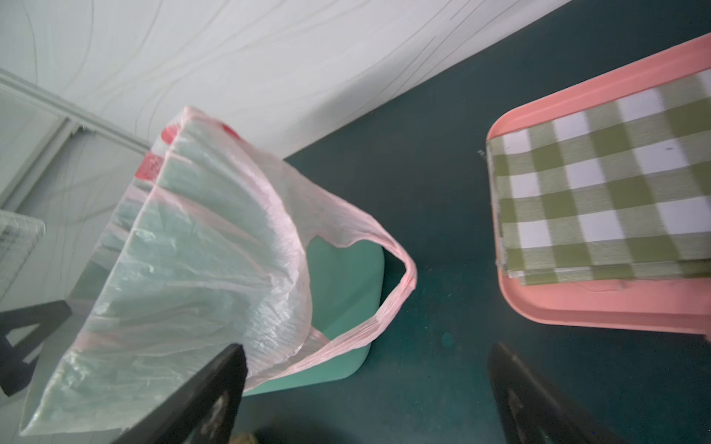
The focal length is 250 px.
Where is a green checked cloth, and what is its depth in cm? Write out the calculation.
Pixel: (600, 192)
Edge pixels: (598, 105), (607, 278)
Size in the image = sqrt((607 - 598)**2 + (278 - 105)**2) = 173 px
Real size ~ 15.6 cm
Distance = focal length * real size / size in the image = 250 * 15.6 / 173 = 22.5 cm
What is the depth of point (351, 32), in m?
0.401
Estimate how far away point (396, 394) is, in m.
0.274
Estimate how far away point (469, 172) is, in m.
0.319
